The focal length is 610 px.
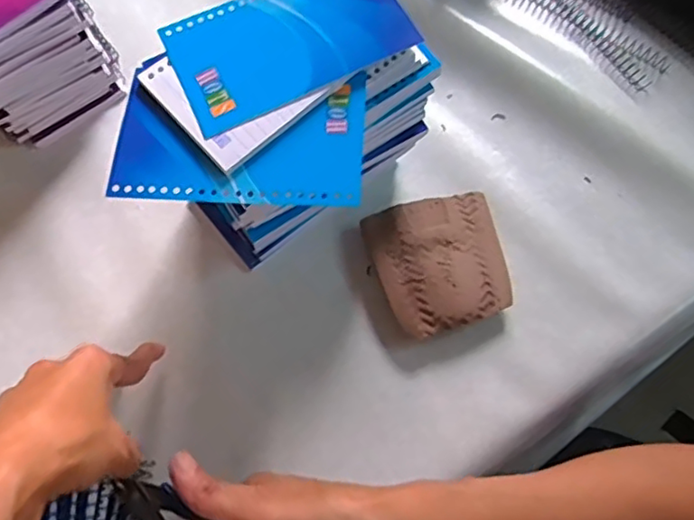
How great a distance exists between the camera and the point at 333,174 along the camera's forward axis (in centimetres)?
31.2

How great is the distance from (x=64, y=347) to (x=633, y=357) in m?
0.39

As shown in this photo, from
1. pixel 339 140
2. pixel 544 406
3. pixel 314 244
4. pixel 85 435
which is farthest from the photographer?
pixel 314 244

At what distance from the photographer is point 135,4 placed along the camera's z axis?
0.53 meters

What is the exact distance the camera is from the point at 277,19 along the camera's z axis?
336 mm

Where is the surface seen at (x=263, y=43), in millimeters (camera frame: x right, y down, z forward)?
(-46, -121, 332)

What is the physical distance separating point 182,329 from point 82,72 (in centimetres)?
20.7

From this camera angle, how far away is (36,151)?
1.599ft

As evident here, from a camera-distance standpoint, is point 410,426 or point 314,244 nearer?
point 410,426

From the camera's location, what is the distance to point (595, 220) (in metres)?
0.43

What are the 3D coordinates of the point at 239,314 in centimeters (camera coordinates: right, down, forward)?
(-7.3, 3.6, 42.9)

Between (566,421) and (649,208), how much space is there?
0.16 meters

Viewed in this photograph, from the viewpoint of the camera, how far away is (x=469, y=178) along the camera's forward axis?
44.7 cm

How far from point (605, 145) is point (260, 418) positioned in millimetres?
314

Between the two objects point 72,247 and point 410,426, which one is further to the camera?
point 72,247

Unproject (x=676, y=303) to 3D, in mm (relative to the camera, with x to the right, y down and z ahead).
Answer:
(226, 29, 411)

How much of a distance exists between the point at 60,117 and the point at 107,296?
152 millimetres

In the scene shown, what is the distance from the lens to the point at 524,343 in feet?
1.34

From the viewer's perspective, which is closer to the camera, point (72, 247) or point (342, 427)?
point (342, 427)

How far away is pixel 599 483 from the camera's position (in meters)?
0.34

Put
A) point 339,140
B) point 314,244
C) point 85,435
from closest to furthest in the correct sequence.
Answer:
point 85,435 → point 339,140 → point 314,244

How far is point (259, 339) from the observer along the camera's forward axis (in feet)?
1.39

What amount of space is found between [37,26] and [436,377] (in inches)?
13.83
